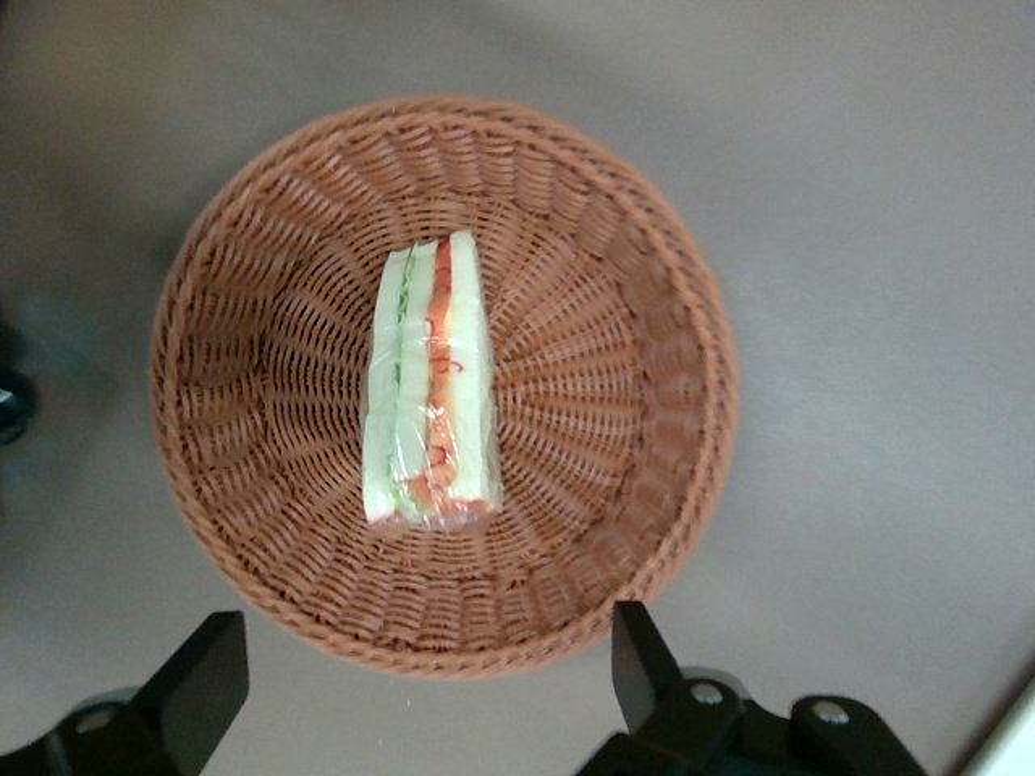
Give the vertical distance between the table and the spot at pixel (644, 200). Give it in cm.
about 5.5 centimetres
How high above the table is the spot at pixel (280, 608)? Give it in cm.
about 5.4 centimetres
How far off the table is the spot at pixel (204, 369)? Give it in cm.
about 3.7 centimetres
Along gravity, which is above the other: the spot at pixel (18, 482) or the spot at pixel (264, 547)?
the spot at pixel (264, 547)
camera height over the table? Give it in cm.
about 36.0 centimetres
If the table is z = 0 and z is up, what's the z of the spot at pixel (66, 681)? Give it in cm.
about 0.0 centimetres
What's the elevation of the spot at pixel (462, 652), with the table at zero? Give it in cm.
about 5.0 centimetres
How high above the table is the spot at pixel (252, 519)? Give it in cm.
about 3.4 centimetres
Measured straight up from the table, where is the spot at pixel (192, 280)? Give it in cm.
about 5.8 centimetres
